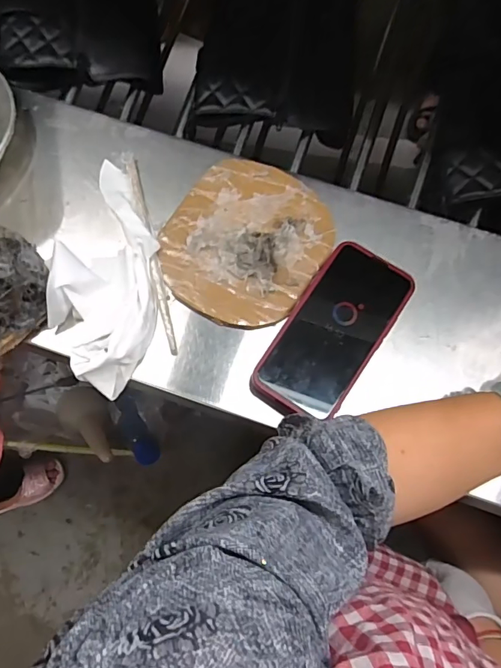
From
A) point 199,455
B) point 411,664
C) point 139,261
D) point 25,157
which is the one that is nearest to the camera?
point 411,664

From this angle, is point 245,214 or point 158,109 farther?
point 158,109

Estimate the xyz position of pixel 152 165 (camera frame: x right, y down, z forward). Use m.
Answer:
(-0.098, -0.159, 0.465)

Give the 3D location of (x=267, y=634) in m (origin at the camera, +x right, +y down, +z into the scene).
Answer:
(0.007, 0.119, 0.166)

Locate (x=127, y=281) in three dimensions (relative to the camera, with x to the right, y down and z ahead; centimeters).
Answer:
(-11.4, -4.6, 41.5)

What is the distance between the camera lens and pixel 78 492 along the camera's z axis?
1.045 metres

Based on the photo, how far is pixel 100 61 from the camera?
0.498m

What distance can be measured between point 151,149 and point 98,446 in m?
0.441

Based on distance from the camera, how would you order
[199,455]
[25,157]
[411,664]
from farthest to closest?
[199,455] → [25,157] → [411,664]

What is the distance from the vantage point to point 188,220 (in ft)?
1.452

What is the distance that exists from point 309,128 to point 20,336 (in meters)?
0.362

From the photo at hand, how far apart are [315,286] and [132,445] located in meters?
0.415

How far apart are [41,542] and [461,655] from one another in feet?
3.395

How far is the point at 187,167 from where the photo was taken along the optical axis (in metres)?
0.466

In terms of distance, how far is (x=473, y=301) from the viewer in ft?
1.486

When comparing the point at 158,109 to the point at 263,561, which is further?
the point at 158,109

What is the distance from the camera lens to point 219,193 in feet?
1.491

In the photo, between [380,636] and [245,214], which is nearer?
[380,636]

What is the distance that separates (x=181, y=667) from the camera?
0.140 meters

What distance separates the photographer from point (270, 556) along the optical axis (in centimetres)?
21.2

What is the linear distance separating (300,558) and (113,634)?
0.347ft

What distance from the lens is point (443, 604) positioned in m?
0.433

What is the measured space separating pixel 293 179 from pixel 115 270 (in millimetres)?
187
